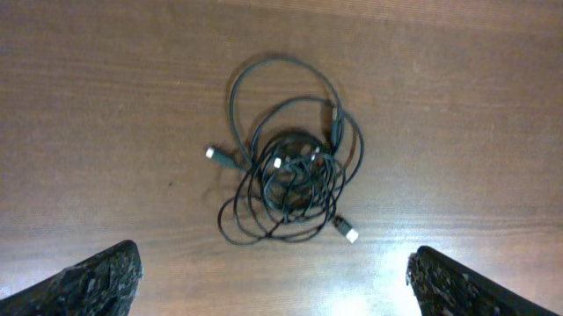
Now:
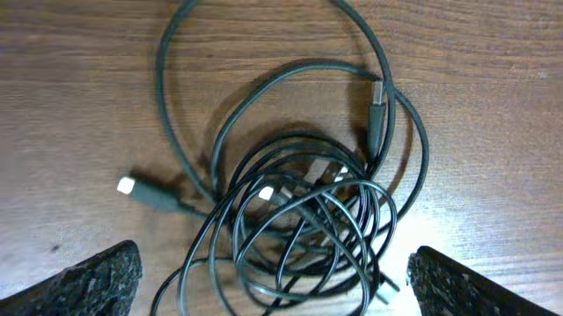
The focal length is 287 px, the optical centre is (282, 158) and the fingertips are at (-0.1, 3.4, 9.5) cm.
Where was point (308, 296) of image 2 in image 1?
[298, 217]
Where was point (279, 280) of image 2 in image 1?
[283, 209]
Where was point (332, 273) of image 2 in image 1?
[310, 207]
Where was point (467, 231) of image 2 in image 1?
[392, 196]
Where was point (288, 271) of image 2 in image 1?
[288, 205]
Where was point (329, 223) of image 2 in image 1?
[309, 181]
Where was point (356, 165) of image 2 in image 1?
[325, 150]
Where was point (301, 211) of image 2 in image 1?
[295, 168]
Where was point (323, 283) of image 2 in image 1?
[305, 210]
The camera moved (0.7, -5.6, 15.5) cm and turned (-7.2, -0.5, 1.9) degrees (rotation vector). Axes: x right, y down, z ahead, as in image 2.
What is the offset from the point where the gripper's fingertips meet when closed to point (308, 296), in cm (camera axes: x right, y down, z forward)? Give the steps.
In image 1: (298, 217)
Lens distortion: small
Without the rotation = (298, 217) rotated by (7.2, 0.5, -1.9) degrees = (302, 180)
Parallax in y = 180 - 296 = -116 px
Pixels from centre = 180 - 158 = 22 px
Depth = (focal length * move down - pixels from centre * move ahead) / parallax = (287 * (-5.6) - 22 * 15.5) / (-116) = (-1607.2 - 341) / (-116) = -1948.2 / (-116) = 16.8 cm
Right of the camera = (x - centre x) * depth / focal length = (308 - 282) * 16.8 / 287 = 1.5 cm
Down from the camera = (y - centre y) * depth / focal length = (296 - 158) * 16.8 / 287 = 8.1 cm
Offset = (right, down, depth) - fingertips = (1.5, 8.1, 16.8) - (-0.1, 3.4, 9.5) = (1.6, 4.7, 7.3) cm
If I closed now, would that point be between the fingertips? no
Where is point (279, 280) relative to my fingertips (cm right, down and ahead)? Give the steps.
In image 1: (283, 209)
Lens distortion: small
Without the rotation = (283, 209) rotated by (7.2, 0.5, -1.9) degrees = (287, 172)
Parallax in y = 172 - 280 = -108 px
Pixels from centre = 172 - 158 = 14 px
Depth = (focal length * move down - pixels from centre * move ahead) / parallax = (287 * (-5.6) - 14 * 15.5) / (-108) = (-1607.2 - 217) / (-108) = -1824.2 / (-108) = 16.9 cm
Right of the camera = (x - centre x) * depth / focal length = (279 - 282) * 16.9 / 287 = -0.2 cm
Down from the camera = (y - centre y) * depth / focal length = (280 - 158) * 16.9 / 287 = 7.2 cm
Offset = (right, down, depth) - fingertips = (-0.2, 7.2, 16.9) - (-0.1, 3.4, 9.5) = (-0.1, 3.8, 7.4) cm
If I closed now, would that point be between the fingertips? no
